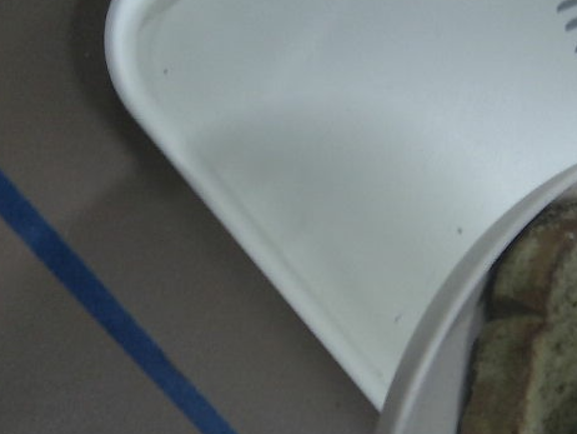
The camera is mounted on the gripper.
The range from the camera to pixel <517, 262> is 16.4 cm.
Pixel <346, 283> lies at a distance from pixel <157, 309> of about 7.7 cm.
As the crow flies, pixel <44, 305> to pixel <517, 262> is 15.7 cm.
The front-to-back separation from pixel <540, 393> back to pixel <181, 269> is 6.9 cm.
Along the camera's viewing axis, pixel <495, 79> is 25.7 cm out.
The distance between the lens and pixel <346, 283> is 24.4 cm.
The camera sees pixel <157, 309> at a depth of 21.9 cm.
